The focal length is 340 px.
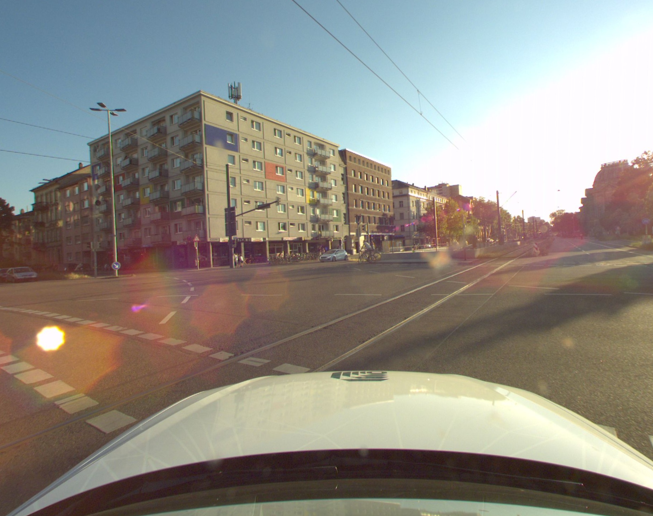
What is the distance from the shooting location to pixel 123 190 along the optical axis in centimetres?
5325

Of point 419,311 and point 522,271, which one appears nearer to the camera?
point 419,311

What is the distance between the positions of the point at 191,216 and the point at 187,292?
31913 millimetres

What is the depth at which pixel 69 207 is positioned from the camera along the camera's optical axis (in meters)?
65.4

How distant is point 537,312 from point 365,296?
15.1 ft

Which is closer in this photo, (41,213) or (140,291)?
(140,291)

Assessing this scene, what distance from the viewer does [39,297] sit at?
615 inches

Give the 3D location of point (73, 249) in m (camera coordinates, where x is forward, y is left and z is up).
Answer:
(65.24, 44.73, 1.72)

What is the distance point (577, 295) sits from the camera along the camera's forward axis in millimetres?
7845

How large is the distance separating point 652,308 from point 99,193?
216 feet

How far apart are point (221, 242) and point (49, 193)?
153 feet

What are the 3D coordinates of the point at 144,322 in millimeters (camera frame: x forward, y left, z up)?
(7883, 3908, -1366)

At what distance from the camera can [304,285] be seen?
1367 cm

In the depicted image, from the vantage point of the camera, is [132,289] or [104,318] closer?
[104,318]

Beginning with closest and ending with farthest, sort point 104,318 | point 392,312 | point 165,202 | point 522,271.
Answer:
point 392,312
point 104,318
point 522,271
point 165,202

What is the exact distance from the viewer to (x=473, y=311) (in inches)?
275

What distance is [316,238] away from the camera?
2297 inches

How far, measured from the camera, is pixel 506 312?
6678mm

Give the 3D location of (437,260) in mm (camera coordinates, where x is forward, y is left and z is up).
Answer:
(23599, -7857, -168)

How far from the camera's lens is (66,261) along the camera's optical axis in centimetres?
6715

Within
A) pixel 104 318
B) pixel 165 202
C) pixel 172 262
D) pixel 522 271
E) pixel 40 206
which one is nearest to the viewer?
pixel 104 318

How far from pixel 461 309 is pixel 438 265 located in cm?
1330

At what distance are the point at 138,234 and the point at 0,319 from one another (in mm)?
47510
